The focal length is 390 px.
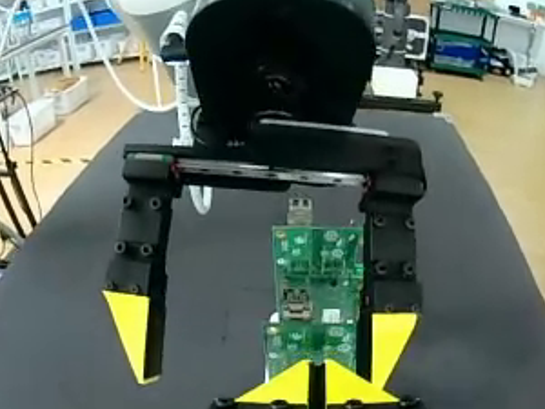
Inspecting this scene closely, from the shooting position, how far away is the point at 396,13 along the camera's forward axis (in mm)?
2036

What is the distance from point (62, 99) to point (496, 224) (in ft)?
11.50

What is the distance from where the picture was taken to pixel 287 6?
106 mm

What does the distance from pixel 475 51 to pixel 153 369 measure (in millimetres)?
4089

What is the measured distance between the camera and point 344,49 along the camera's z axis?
0.12 metres

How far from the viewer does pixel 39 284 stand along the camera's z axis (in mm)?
414

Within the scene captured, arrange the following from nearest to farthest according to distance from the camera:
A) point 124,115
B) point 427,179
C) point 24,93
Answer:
point 427,179, point 124,115, point 24,93

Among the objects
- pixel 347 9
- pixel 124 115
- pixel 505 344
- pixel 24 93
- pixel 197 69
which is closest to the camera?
pixel 347 9

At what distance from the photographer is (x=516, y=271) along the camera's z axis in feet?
1.25

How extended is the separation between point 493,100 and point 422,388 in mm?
3349

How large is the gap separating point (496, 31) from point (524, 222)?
294.8cm

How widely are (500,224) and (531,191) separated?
1.77m

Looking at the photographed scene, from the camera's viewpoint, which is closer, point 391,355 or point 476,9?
point 391,355

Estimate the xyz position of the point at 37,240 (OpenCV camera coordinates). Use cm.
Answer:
(-34.6, 4.6, 48.3)

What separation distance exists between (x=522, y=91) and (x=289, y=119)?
401.8 centimetres

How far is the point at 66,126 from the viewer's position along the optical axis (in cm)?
287.3

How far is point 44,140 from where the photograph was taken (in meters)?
2.70

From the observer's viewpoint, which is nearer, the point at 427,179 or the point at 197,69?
the point at 197,69

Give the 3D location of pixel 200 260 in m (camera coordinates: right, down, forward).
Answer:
(-0.083, 0.064, 0.434)

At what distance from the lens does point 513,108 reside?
109.38 inches

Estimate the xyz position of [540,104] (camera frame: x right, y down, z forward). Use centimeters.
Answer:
(247.6, -100.1, 289.0)

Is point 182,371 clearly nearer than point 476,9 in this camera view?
Yes

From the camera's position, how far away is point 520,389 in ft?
0.86
